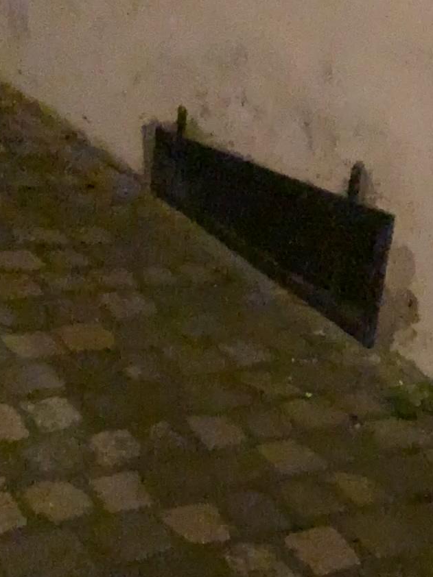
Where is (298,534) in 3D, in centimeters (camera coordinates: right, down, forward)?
(11, 33, 143)

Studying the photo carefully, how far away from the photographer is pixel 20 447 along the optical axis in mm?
1531

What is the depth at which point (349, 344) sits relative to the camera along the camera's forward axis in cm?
199

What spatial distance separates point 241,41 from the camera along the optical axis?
2259mm

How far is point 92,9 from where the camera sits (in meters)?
2.74

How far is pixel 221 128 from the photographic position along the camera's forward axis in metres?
2.36

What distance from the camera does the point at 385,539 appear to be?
56.8 inches

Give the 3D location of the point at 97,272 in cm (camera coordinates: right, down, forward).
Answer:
(-22, -3, 209)

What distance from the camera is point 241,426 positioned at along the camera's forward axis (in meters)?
1.67

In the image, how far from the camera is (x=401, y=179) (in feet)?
6.25

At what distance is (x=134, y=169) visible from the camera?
2646 millimetres
